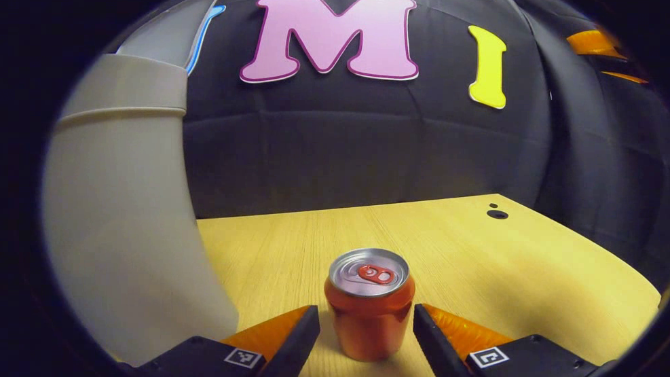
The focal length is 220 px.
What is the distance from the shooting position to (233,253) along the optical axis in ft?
1.157

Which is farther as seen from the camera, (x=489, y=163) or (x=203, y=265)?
(x=489, y=163)

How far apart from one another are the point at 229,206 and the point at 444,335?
19.79 inches

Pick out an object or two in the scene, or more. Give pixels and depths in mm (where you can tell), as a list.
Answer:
- wooden desktop (475, 257): 289 mm
- grey garbage bin (123, 210)
- red pop can (370, 308): 112 mm

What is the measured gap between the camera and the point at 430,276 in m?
0.266

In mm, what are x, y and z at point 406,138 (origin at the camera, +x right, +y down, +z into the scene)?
(153, -128, 451)

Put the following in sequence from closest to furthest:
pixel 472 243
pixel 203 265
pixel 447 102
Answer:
pixel 203 265, pixel 472 243, pixel 447 102

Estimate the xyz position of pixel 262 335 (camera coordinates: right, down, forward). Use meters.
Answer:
(-0.044, 0.088, 0.088)

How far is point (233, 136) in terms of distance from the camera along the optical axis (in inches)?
15.78

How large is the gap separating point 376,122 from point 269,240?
13.44 inches

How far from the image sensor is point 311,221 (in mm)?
459

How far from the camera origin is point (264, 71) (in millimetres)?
350

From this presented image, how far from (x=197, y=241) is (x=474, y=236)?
17.59 inches

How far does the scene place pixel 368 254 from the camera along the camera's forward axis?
0.488ft

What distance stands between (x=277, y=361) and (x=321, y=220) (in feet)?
1.297

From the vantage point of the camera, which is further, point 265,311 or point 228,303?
point 265,311

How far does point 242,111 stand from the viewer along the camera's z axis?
38.1 centimetres

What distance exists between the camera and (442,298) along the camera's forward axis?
8.62 inches
